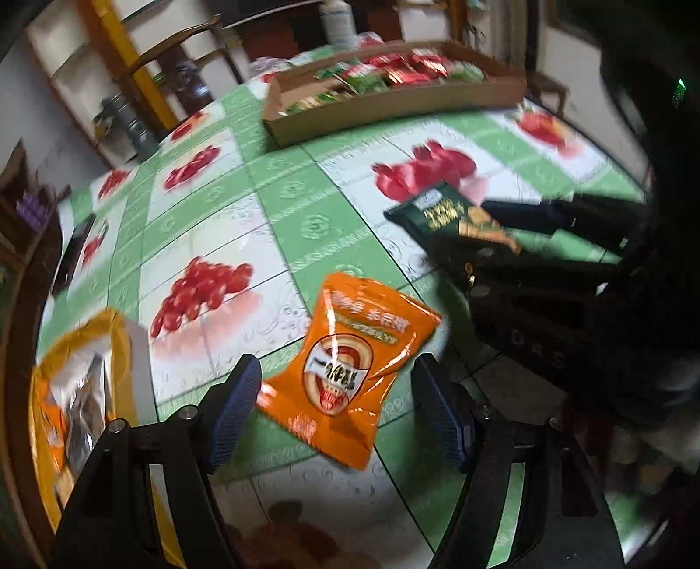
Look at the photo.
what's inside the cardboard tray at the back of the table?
red and green packets
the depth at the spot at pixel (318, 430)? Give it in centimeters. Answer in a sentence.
The distance between the lens and the spot at pixel (318, 430) is 11.4 centimetres.
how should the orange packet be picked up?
gently, without crushing it
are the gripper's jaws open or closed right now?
the gripper is open.
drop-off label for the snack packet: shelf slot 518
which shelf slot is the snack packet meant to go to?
it should go to shelf slot 518.
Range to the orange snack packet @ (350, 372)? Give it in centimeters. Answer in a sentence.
The camera sees the orange snack packet @ (350, 372) at a depth of 12.1 centimetres.
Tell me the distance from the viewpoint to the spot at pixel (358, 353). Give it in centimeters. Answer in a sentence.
The camera sees the spot at pixel (358, 353) at a depth of 12.4 centimetres.
